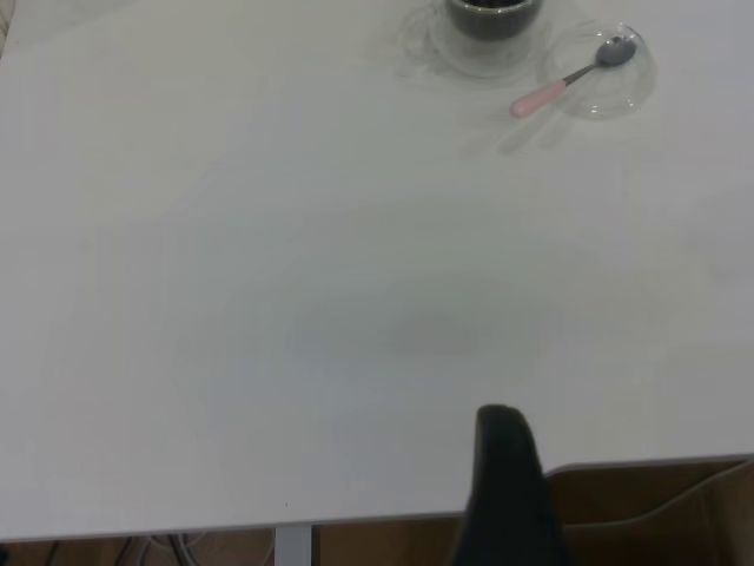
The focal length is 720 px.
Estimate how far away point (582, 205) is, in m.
0.533
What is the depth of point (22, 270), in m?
0.547
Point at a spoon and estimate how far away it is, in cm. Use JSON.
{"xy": [616, 52], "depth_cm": 58.1}
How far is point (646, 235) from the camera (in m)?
0.518
